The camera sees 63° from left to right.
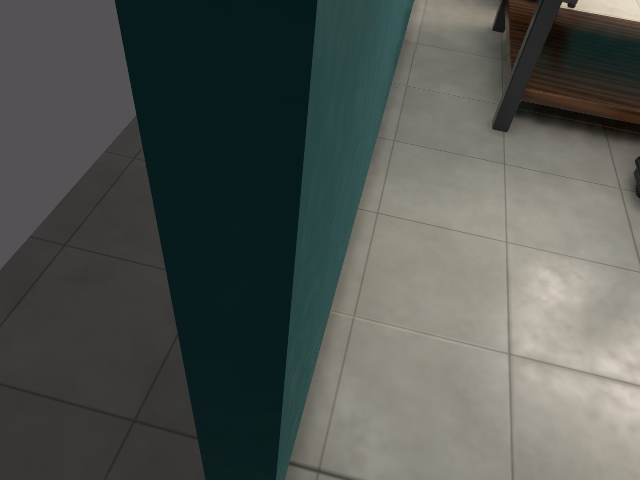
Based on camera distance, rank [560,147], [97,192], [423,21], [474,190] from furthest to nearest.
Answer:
[423,21]
[560,147]
[474,190]
[97,192]

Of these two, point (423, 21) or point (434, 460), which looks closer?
point (434, 460)

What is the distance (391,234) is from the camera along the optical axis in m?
1.795

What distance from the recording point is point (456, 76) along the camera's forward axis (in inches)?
102.29

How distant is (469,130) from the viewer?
227.8 centimetres

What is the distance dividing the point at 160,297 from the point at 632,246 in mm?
1618

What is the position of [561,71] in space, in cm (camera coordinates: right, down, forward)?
(107.2, -74.8, 232.6)

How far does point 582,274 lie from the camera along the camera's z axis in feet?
5.732

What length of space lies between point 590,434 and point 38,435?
1367 millimetres

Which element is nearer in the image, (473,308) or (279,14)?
(279,14)

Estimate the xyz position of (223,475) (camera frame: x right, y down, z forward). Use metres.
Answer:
(-0.181, 0.441, 0.982)

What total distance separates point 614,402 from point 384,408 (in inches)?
25.19

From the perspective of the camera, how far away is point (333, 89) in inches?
19.44

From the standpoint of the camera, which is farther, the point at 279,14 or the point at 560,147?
the point at 560,147

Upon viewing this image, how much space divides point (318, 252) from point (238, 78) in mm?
381

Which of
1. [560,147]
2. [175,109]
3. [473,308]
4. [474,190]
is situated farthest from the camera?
[560,147]

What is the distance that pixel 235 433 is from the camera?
0.830 metres

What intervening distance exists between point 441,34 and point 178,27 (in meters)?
2.845

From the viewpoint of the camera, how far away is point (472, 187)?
2.010 meters

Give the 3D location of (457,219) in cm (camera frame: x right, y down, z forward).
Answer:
(49.2, -7.3, 187.7)

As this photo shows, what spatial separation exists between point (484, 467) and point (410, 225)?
32.59 inches

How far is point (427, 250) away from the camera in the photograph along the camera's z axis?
5.768ft

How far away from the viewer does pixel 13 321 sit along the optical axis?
143.0 centimetres
